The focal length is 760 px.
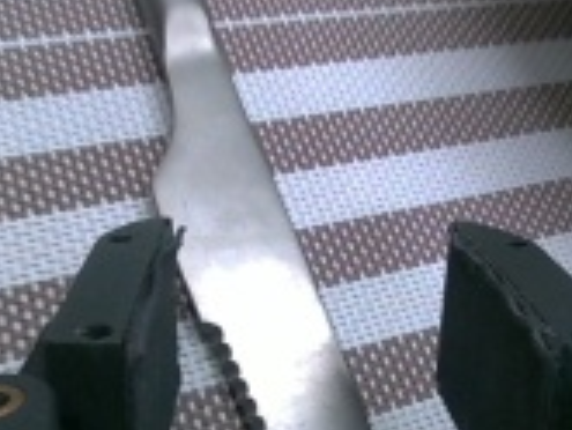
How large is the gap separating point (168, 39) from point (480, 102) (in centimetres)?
6.4

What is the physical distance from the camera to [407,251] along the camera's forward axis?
13.4cm

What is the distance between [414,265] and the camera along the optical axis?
13.3 centimetres

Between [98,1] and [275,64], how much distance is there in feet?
0.115

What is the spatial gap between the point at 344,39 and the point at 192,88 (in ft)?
0.121

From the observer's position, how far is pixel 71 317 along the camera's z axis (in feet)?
0.247

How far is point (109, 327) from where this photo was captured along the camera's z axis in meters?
0.074

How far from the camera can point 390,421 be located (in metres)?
0.117

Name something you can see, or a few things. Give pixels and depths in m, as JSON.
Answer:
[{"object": "steel table knife", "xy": [223, 206], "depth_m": 0.126}]

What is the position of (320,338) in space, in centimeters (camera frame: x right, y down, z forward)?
(0.5, 1.9, 11.7)

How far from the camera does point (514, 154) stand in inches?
6.03

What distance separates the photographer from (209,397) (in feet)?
0.365

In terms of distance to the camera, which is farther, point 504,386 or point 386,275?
point 386,275

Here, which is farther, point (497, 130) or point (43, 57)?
point (497, 130)

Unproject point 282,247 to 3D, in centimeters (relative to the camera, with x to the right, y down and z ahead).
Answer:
(-0.1, 0.6, 12.4)

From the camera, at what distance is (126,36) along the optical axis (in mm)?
142

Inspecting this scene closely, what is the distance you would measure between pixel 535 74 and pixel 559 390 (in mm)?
109

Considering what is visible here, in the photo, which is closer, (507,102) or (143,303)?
(143,303)
